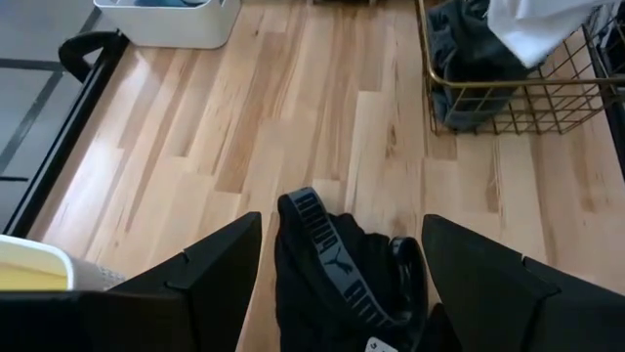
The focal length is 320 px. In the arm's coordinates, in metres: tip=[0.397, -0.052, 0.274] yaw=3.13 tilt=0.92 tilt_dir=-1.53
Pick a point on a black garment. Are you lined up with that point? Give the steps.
Black garment: pixel (322, 327)
Going straight down, the gripper lands at: (341, 325)
Error right in the image ≈ -0.019 m
Error up in the image ≈ 0.000 m
Image right, in the arm's axes = (cos(yaw), sin(yaw)) = (cos(3.13), sin(3.13)) = (-1.000, 0.012)
Image up, in the arm's axes = (-sin(yaw), cos(yaw)) = (-0.012, -1.000)
Move = error right × image right + error up × image up = -0.019 × (-1.000, 0.012) + 0.000 × (-0.012, -1.000) = (0.019, 0.000) m
New position = tip + move = (0.397, -0.052) + (0.019, 0.000) = (0.416, -0.052) m
Distance to move = √(0.019² + 0.000²) = 0.019 m
Lined up (within 0.02 m)? 0.019 < 0.02, so yes
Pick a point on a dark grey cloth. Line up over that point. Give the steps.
Dark grey cloth: pixel (472, 58)
Going straight down, the gripper lands at: (341, 325)
Error right in the image ≈ 0.166 m
Error up in the image ≈ 0.278 m
Image right, in the arm's axes = (cos(yaw), sin(yaw)) = (cos(3.13), sin(3.13)) = (-1.000, 0.012)
Image up, in the arm's axes = (-sin(yaw), cos(yaw)) = (-0.012, -1.000)
Move = error right × image right + error up × image up = 0.166 × (-1.000, 0.012) + 0.278 × (-0.012, -1.000) = (-0.169, -0.276) m
New position = tip + move = (0.397, -0.052) + (-0.169, -0.276) = (0.228, -0.328) m
Distance to move = √((-0.169)² + (-0.276)²) = 0.324 m
Lined up before moving (within 0.02 m)? 0.324 ≥ 0.02, so no
